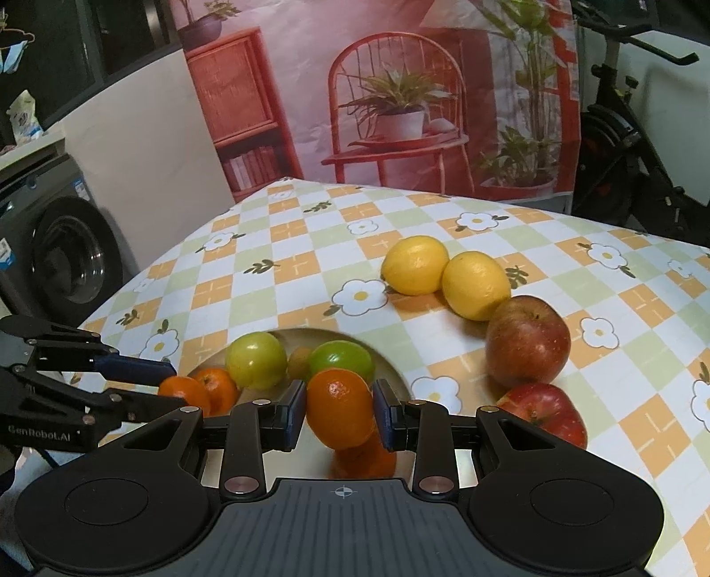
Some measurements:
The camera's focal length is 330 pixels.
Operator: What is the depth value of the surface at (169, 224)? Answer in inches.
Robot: It's 47.8 inches away.
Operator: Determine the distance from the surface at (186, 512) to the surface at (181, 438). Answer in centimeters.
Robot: That's roughly 2.9 centimeters.
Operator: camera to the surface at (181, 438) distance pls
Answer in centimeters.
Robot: Somewhere near 7.2 centimeters.
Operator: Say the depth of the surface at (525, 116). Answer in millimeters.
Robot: The surface at (525, 116) sits about 834 millimeters away.
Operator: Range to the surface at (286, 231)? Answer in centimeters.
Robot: 48.3 centimeters.
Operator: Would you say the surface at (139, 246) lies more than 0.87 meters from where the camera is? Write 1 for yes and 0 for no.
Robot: 1
